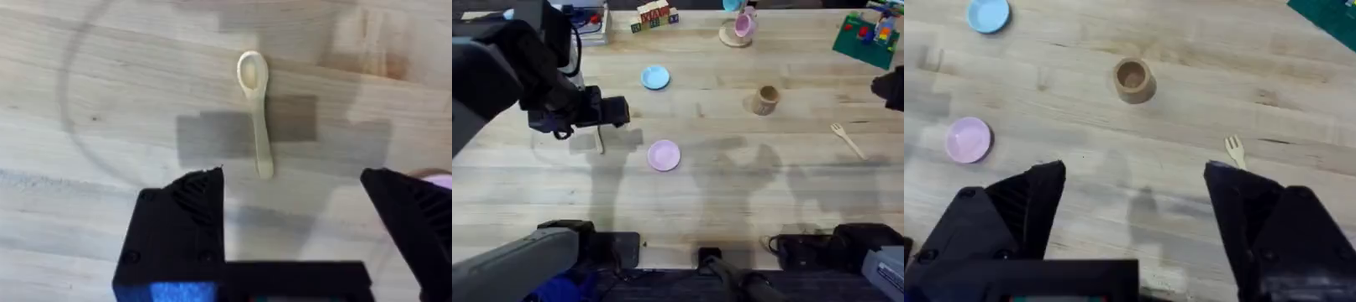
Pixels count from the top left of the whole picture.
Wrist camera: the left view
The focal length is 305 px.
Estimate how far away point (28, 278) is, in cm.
32.9
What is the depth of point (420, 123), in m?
0.26
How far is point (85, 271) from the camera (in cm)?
32.5
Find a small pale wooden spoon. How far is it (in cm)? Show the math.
Location: (254, 109)
Edge pixels: (250, 50), (262, 178)
Apparent size = √((262 − 250)² + (178 − 50)²) = 129 px
True size ≈ 11.1 cm
Depth = focal length × true size / apparent size = 305 × 11.1 / 129 = 26.2 cm
